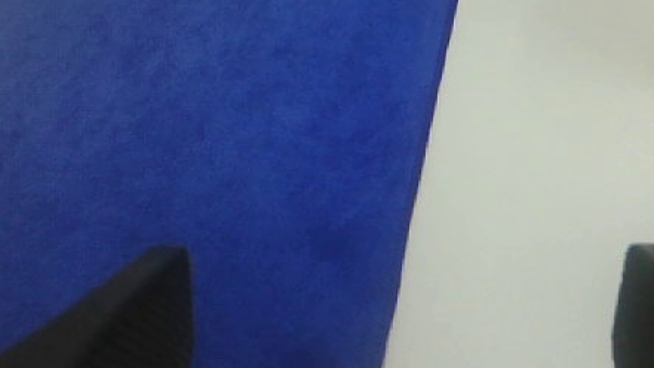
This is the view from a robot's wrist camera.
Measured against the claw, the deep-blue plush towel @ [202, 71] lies left.
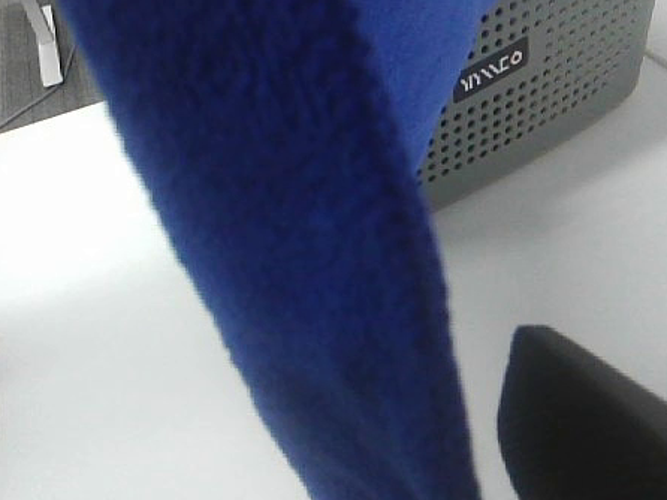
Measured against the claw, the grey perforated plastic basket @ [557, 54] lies right.
